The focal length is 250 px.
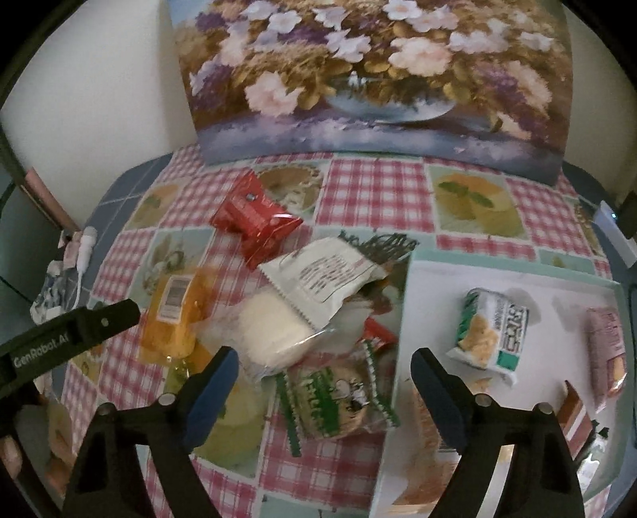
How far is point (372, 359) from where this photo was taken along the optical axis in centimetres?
15.0

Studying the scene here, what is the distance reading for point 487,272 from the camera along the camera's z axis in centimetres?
17.9

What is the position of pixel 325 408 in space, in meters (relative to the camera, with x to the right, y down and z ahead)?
(0.002, 0.079, 0.137)

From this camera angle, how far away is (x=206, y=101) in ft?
0.896

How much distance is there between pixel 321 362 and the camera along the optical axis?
0.181m

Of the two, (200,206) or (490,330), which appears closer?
(490,330)

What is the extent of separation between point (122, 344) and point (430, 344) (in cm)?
33.2

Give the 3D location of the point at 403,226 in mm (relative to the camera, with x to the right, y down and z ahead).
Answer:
(81, -54, 231)

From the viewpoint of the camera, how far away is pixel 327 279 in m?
0.173

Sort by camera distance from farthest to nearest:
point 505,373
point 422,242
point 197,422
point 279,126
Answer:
point 279,126 → point 422,242 → point 505,373 → point 197,422

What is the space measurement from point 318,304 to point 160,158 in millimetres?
590

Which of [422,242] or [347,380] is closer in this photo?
[347,380]

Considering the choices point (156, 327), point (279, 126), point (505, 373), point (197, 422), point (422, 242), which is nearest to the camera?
point (197, 422)

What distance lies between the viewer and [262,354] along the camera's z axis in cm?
15.1

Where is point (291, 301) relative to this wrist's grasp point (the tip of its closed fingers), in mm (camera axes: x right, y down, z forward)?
(-23, -22, 36)

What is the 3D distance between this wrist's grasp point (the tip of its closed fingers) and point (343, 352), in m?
0.058

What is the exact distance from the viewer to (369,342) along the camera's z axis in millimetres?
160

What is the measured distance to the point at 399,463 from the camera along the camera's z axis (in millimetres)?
131

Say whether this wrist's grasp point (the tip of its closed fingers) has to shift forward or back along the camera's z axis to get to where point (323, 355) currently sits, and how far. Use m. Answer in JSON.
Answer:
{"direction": "forward", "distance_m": 0.055}

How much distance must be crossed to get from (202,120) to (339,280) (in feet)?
1.165

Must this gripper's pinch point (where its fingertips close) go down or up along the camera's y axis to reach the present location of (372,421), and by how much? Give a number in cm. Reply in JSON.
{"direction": "down", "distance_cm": 4.4}

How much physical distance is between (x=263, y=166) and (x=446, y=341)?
32.1cm

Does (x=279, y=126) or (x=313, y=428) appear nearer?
(x=313, y=428)

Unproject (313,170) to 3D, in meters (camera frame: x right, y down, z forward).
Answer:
(-0.012, -0.143, 0.295)

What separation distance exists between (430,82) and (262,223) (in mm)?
268

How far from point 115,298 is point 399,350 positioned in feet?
1.185

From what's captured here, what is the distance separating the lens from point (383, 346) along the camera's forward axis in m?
0.179
